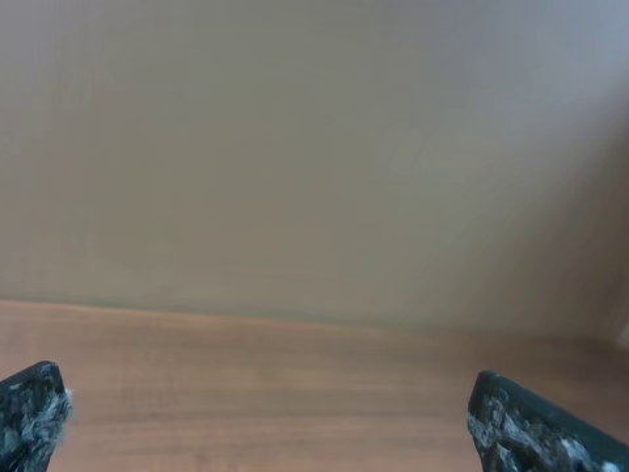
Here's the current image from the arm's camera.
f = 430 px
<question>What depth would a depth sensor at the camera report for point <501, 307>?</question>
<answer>About 855mm.</answer>
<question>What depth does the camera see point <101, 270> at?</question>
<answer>About 588mm.</answer>
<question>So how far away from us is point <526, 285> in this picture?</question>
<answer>About 856mm.</answer>
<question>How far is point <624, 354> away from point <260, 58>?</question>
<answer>About 932mm.</answer>
